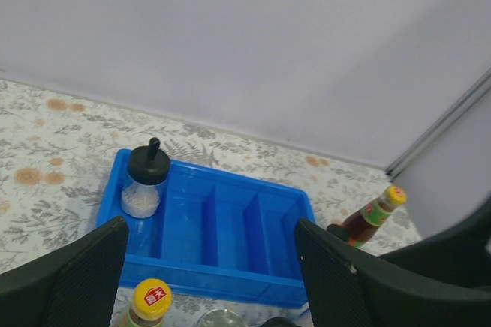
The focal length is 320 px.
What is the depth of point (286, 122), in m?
0.823
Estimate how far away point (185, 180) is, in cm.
56.5
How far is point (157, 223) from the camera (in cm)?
54.6
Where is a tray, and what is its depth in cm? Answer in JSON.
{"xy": [227, 279], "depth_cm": 44.6}
